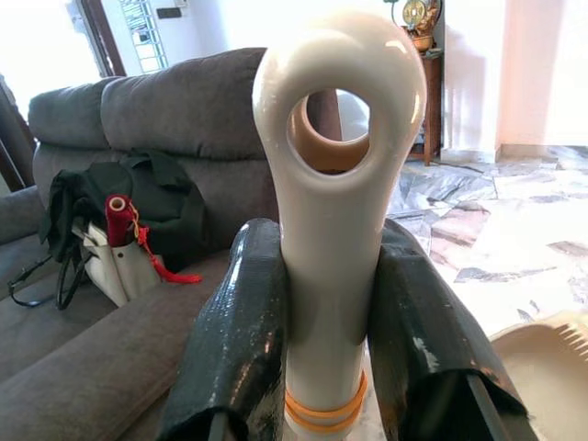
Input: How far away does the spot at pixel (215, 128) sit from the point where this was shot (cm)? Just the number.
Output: 80.0
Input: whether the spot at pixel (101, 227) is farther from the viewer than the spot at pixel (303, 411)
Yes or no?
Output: yes
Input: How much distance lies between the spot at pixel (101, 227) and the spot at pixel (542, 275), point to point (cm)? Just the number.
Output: 142.0
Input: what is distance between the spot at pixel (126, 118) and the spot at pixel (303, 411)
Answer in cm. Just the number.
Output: 101.4
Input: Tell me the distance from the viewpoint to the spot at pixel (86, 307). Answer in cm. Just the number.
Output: 84.9
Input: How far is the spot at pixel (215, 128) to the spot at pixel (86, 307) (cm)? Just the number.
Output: 50.0
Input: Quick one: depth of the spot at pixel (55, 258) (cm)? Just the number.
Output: 85.8
